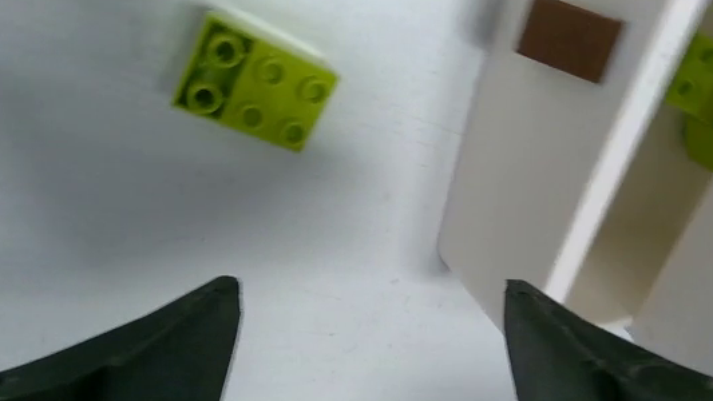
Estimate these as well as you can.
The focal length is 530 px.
1. Edge to edge, how wide is the dark brown round knob @ (x=569, y=39)?
around 0.8 in
2. Estimate depth: the small yellow-green studded plastic brick @ (x=254, y=99).
around 6.8 in
3. What's the distance to the dark brown round knob @ (x=569, y=39) from the camera position?
around 6.7 in
4. Estimate the distance that separates the small yellow-green studded plastic brick @ (x=254, y=99) and the dark brown round knob @ (x=569, y=39).
around 4.1 in
